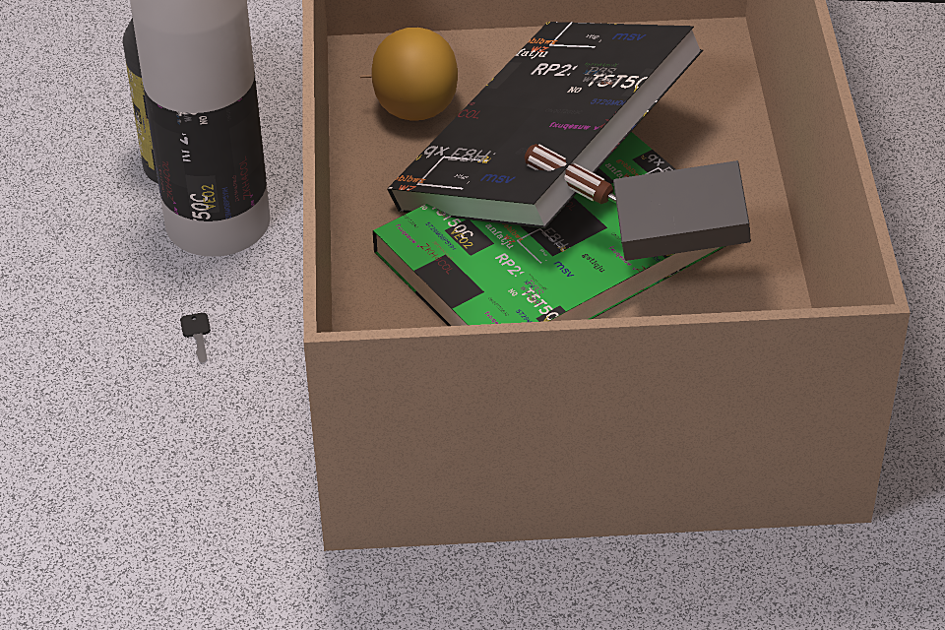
The screwdriver at (x=573, y=174) and the box at (x=681, y=211) sit about 0.10 meters from each other.
The direct distance between pixel (x=827, y=166) and pixel (x=225, y=383) works out to 0.49 meters.
By my estimate, the screwdriver at (x=573, y=174) is 1.75 meters from the camera.
From the viewpoint of this photo, the key at (x=197, y=332) is 1.75 meters away.
From the lens, the book at (x=552, y=108) is about 1.83 meters away.
